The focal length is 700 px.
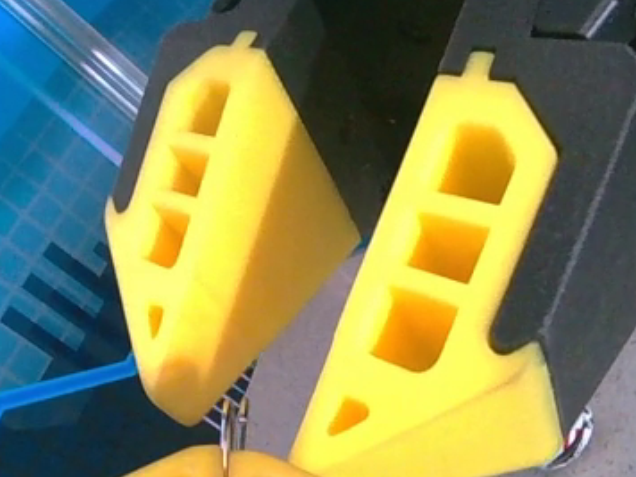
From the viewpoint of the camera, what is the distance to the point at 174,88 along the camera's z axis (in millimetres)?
123

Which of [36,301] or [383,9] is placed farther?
[36,301]

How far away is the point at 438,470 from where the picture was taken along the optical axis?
98mm

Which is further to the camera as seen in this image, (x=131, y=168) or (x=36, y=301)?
(x=36, y=301)

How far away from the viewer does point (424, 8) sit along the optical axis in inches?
4.76

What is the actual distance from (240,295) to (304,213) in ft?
0.073

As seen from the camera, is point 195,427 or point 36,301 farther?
point 195,427

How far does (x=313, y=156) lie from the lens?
0.439ft

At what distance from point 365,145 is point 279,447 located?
2.036 ft

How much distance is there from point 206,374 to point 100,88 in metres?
0.751

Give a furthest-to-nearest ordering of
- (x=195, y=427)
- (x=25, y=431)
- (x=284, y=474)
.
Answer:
1. (x=195, y=427)
2. (x=25, y=431)
3. (x=284, y=474)

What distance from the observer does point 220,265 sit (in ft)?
0.382

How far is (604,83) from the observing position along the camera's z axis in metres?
0.089

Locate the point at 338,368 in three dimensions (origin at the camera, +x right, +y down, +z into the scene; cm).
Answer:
(0.3, 1.8, 9.6)

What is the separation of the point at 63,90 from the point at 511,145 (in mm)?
766

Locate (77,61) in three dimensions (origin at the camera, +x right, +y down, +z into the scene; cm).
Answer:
(-28.1, -20.7, 78.2)

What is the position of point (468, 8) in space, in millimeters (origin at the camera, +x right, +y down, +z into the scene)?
(21, -32, 101)

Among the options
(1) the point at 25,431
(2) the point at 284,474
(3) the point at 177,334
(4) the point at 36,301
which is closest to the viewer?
(2) the point at 284,474

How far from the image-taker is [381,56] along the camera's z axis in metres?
0.136

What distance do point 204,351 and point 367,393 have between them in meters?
0.035

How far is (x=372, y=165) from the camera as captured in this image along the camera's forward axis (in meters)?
0.155

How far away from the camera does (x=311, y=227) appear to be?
13.8 centimetres

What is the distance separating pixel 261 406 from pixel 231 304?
0.694 metres
